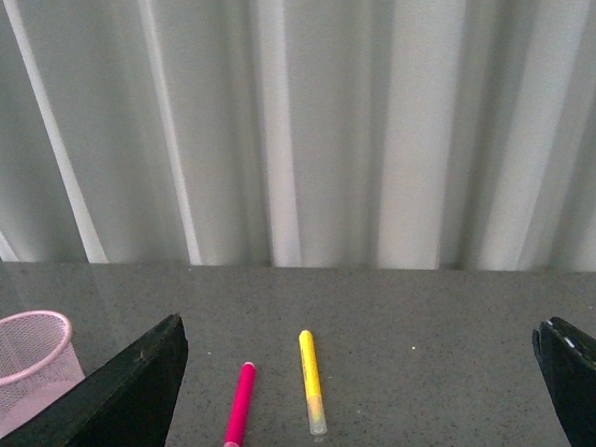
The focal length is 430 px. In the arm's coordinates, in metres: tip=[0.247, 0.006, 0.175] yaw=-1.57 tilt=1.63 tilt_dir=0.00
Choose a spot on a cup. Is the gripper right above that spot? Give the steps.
Cup: at (24, 383)
Going straight down, the gripper lands: below the picture
Error right in the picture ≈ -0.254 m
Error up in the picture ≈ 0.174 m
Picture right, in the arm's axes = (cos(yaw), sin(yaw)) = (cos(-1.57), sin(-1.57)) = (0.001, -1.000)
Picture up, in the arm's axes = (-sin(yaw), cos(yaw)) = (1.000, 0.001)
Move = error right × picture right + error up × picture up = -0.254 × (0.001, -1.000) + 0.174 × (1.000, 0.001) = (0.174, 0.254) m
Goal = tip + move = (0.247, 0.006) + (0.174, 0.254) = (0.421, 0.260) m
Length of the move = √(0.174² + 0.254²) = 0.308 m
Lined up (within 0.02 m)? 0.308 ≥ 0.02, so no
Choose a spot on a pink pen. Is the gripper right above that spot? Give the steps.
Pink pen: at (238, 411)
Going straight down, the gripper lands: below the picture
Error right in the picture ≈ -0.093 m
Error up in the picture ≈ 0.213 m
Picture right, in the arm's axes = (cos(yaw), sin(yaw)) = (cos(-1.57), sin(-1.57)) = (0.001, -1.000)
Picture up, in the arm's axes = (-sin(yaw), cos(yaw)) = (1.000, 0.001)
Move = error right × picture right + error up × picture up = -0.093 × (0.001, -1.000) + 0.213 × (1.000, 0.001) = (0.213, 0.093) m
Goal = tip + move = (0.247, 0.006) + (0.213, 0.093) = (0.460, 0.099) m
Length of the move = √(0.213² + 0.093²) = 0.232 m
Lined up (within 0.02 m)? 0.232 ≥ 0.02, so no
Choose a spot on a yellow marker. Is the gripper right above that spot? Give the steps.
Yellow marker: at (310, 378)
Going straight down, the gripper lands: below the picture
Error right in the picture ≈ -0.024 m
Error up in the picture ≈ 0.249 m
Picture right, in the arm's axes = (cos(yaw), sin(yaw)) = (cos(-1.57), sin(-1.57)) = (0.001, -1.000)
Picture up, in the arm's axes = (-sin(yaw), cos(yaw)) = (1.000, 0.001)
Move = error right × picture right + error up × picture up = -0.024 × (0.001, -1.000) + 0.249 × (1.000, 0.001) = (0.249, 0.024) m
Goal = tip + move = (0.247, 0.006) + (0.249, 0.024) = (0.496, 0.030) m
Length of the move = √(0.249² + 0.024²) = 0.250 m
Lined up (within 0.02 m)? 0.250 ≥ 0.02, so no
